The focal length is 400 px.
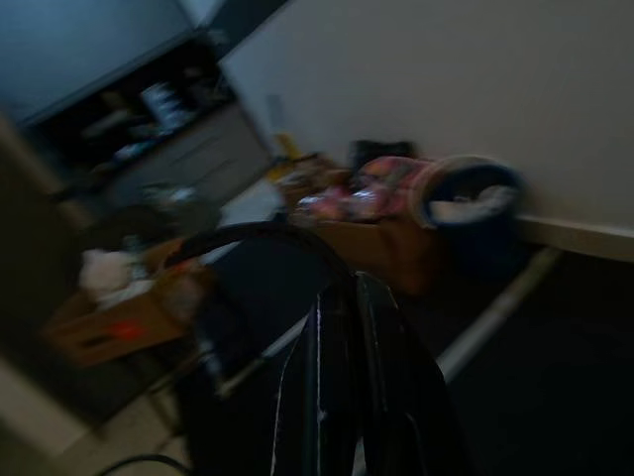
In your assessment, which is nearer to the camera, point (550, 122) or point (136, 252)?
point (550, 122)

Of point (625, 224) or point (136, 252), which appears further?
point (136, 252)

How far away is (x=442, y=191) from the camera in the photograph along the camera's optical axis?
108.1cm

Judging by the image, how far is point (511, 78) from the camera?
86.2 cm

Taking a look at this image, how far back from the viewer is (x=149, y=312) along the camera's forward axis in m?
0.998

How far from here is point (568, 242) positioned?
3.169 feet

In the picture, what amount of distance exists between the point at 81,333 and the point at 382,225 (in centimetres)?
86.6

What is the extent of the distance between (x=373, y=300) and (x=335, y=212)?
1131 mm

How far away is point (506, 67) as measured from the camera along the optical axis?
86.0 cm

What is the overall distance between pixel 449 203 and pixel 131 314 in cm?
86.6

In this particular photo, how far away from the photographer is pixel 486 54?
87.0 cm

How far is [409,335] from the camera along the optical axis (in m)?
0.081

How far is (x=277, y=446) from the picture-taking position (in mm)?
71

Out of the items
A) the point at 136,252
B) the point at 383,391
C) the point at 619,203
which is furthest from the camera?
the point at 136,252

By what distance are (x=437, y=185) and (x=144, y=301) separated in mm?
808

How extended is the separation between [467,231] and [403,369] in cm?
93.0

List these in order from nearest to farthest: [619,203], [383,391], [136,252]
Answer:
[383,391] < [619,203] < [136,252]

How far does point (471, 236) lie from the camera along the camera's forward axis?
943 mm

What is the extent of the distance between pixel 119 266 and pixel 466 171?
1.029 meters

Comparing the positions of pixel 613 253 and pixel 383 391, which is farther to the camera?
pixel 613 253

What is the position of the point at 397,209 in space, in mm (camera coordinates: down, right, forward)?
(-61, 217, 1072)

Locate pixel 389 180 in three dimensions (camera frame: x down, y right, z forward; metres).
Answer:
(-0.146, 0.207, 1.137)

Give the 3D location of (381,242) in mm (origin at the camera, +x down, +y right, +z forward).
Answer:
(26, 174, 1072)
